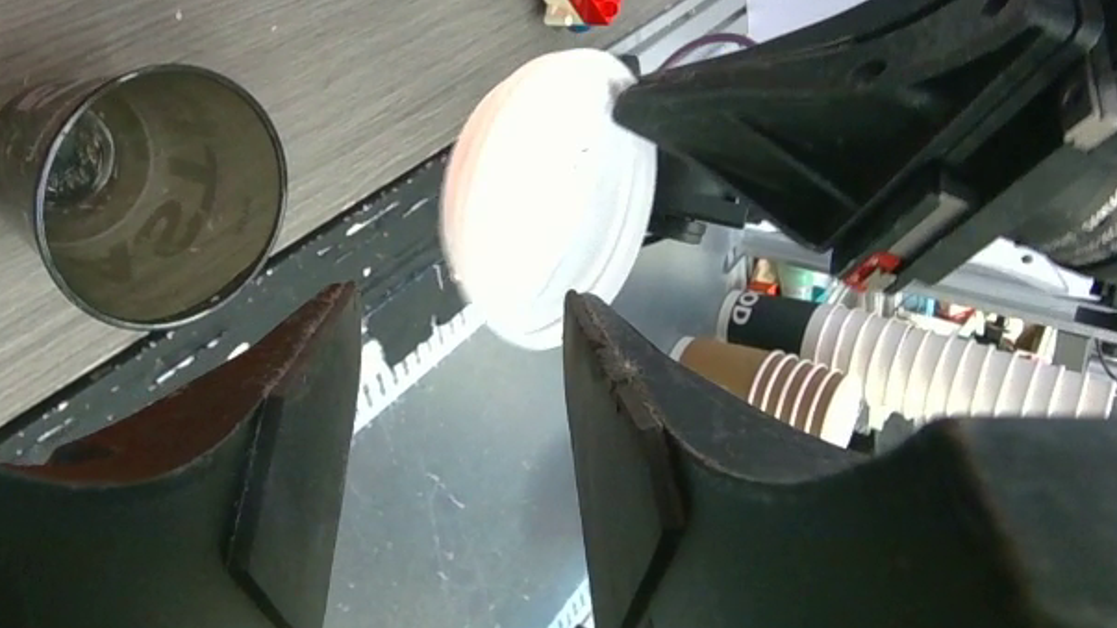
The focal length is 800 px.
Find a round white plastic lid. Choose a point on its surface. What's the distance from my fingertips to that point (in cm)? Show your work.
Where the fingertips would meet: pixel (458, 297), depth ≈ 14.9 cm
Round white plastic lid: pixel (551, 173), depth ≈ 23.8 cm
Forward = object depth - fingertip depth = 23.8 - 14.9 = 8.9 cm
Right of the fingertips ≈ 2.6 cm
Down from the fingertips ≈ -2.6 cm
Straight-line distance = sqrt(forward^2 + right^2 + down^2) = sqrt(8.9^2 + 2.6^2 + (-2.6)^2) = 9.6 cm
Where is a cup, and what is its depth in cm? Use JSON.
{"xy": [130, 160], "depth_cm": 34.0}
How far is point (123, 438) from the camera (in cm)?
7.6
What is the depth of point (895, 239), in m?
0.223
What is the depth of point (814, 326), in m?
0.788
